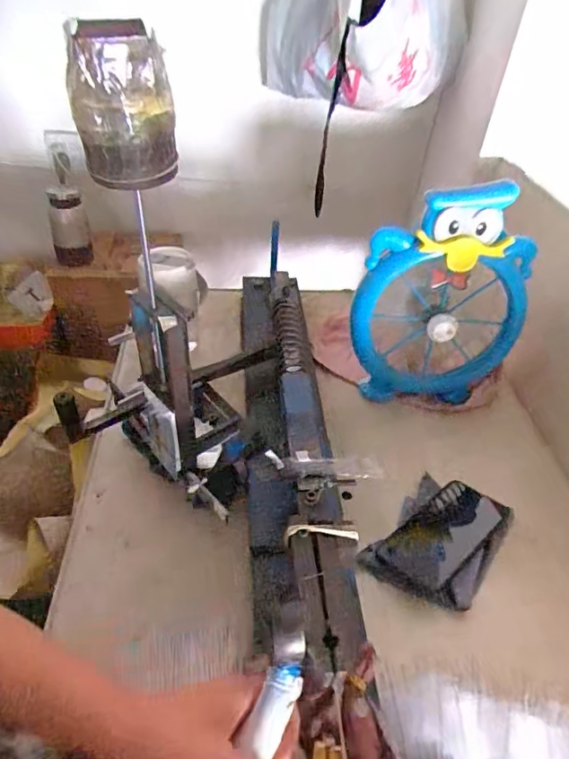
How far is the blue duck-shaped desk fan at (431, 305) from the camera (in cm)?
68.9
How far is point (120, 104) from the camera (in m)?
0.291
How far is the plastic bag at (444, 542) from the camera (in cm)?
57.2
